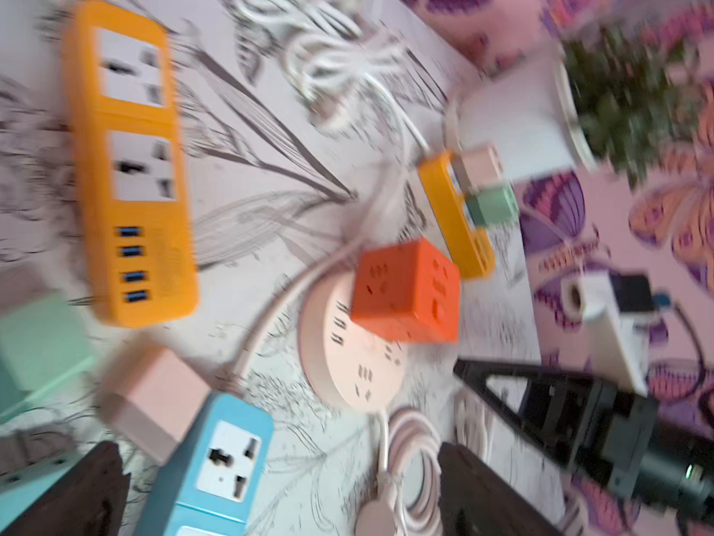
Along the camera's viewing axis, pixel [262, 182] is 27.9 cm out.
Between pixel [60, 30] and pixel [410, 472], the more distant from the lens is pixel [410, 472].
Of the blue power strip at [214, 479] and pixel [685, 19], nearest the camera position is the blue power strip at [214, 479].
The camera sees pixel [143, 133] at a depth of 17.3 cm.
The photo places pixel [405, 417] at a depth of 37.3 cm.
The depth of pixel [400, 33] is 48.6 cm.
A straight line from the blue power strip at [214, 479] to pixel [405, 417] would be 22.0 cm long.
